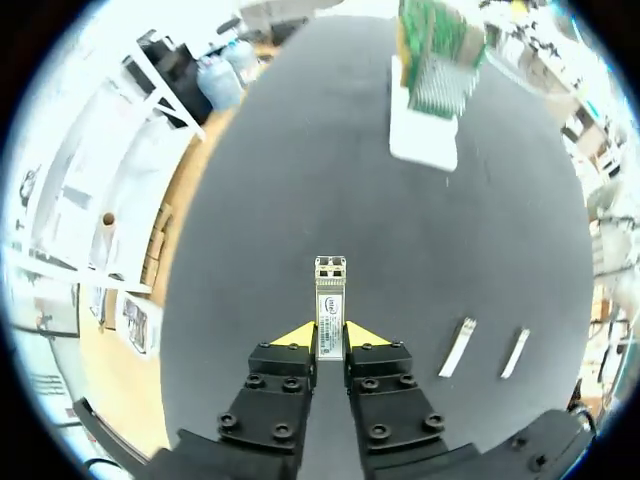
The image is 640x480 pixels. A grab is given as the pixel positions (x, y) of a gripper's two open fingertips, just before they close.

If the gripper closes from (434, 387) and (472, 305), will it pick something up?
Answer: Yes

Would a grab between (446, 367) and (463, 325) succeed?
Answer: No

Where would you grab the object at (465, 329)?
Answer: [[440, 342], [468, 351]]

